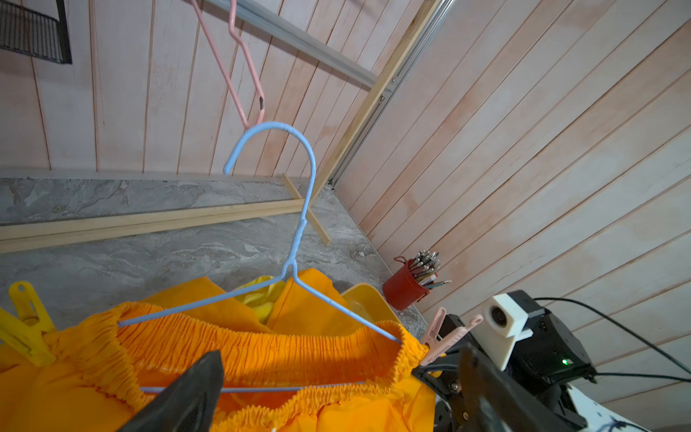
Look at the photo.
Of the pair the surface at (457, 98) and the surface at (84, 243), the one farther out is the surface at (457, 98).
Of the pair the surface at (58, 401) and the surface at (267, 144), the one farther out is the surface at (267, 144).
Of the pair the surface at (339, 343) and the surface at (72, 55), the one farther out is the surface at (72, 55).
A straight line from the surface at (289, 226) to the surface at (72, 55) would be 47.6 cm long.
From the lens, the surface at (289, 226) is about 67.3 cm away.
A straight line from the surface at (58, 401) to the surface at (267, 144) would be 63.1 cm long.
A straight line from the surface at (457, 98) to the surface at (84, 243) would be 89.6 cm long.
